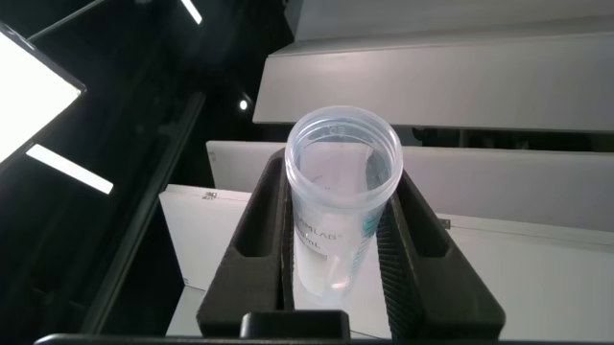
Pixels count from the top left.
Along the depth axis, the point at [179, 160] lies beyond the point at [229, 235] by 1.52 m.
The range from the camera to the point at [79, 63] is 1.99 m.
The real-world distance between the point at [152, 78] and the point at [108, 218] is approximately 1.10 m.
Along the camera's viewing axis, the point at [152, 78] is 2.37 m out.
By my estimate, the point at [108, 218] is 2.21 m from the camera.
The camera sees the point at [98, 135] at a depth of 2.11 m.
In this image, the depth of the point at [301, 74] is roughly 1.59 m.
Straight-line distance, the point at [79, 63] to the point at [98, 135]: 0.47 m.
